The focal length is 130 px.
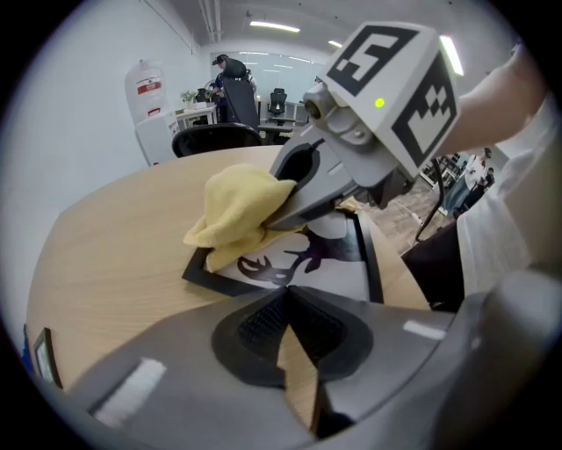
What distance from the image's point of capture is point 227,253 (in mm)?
129

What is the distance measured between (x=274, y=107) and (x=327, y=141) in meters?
4.688

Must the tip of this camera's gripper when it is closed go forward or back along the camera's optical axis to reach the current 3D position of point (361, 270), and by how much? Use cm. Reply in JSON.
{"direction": "forward", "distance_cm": 2.3}

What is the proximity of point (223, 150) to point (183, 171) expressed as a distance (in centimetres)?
12.1

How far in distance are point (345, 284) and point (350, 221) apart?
0.092 m

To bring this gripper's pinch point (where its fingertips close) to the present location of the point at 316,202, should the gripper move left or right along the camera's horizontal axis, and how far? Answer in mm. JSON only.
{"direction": "right", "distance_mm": 22}

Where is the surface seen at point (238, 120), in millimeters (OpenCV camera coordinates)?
(-307, -728, 763)

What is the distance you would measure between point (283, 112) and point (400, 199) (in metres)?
4.021

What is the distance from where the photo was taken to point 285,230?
0.470 ft

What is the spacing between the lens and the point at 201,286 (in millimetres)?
105

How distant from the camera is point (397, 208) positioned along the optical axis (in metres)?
1.474

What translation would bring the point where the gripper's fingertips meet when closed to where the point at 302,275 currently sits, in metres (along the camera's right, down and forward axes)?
(0.012, -0.003, 0.015)

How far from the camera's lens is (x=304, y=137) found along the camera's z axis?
0.411 feet

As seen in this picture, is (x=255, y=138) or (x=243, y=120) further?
(x=243, y=120)

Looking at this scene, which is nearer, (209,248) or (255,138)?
(209,248)

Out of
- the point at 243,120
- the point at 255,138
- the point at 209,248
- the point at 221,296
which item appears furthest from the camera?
the point at 243,120

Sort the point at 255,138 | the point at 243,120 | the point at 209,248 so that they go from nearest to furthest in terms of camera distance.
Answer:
the point at 209,248
the point at 255,138
the point at 243,120

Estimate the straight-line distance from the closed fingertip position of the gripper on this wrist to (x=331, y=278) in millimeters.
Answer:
46

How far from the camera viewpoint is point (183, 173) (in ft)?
0.755

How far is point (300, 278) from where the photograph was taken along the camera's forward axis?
0.123 meters

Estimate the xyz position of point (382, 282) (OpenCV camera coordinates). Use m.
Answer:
(0.121, 0.071, 0.130)

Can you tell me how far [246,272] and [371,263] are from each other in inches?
5.55

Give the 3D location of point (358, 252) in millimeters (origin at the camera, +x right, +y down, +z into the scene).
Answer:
(94, 35, 147)

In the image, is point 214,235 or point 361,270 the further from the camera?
point 361,270

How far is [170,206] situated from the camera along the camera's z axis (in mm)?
172

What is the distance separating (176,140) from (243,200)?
609 mm

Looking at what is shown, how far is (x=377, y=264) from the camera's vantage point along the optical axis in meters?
0.135
